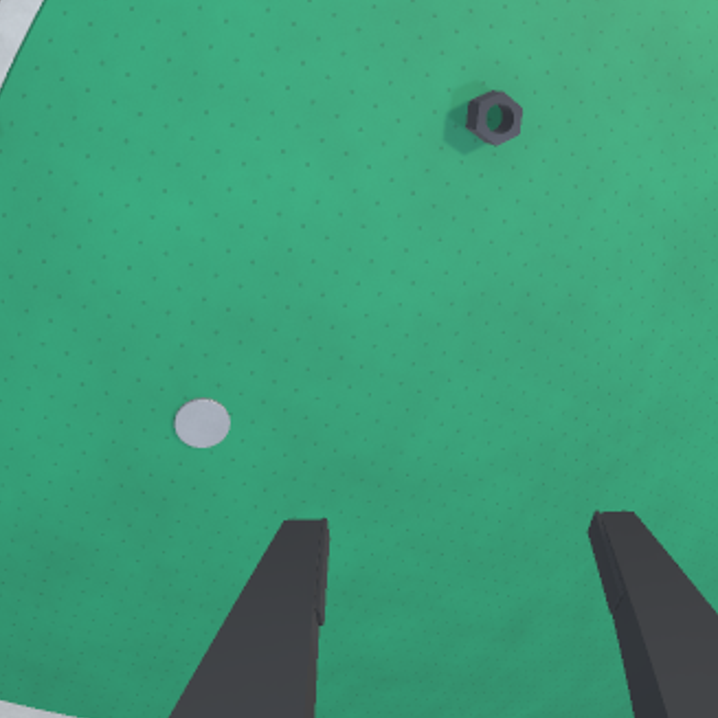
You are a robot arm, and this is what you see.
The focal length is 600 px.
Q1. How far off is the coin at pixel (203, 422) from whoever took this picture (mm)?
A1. approximately 252 millimeters

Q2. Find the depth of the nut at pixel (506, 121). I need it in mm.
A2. approximately 225 millimeters

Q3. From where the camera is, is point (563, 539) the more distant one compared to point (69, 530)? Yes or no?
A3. yes

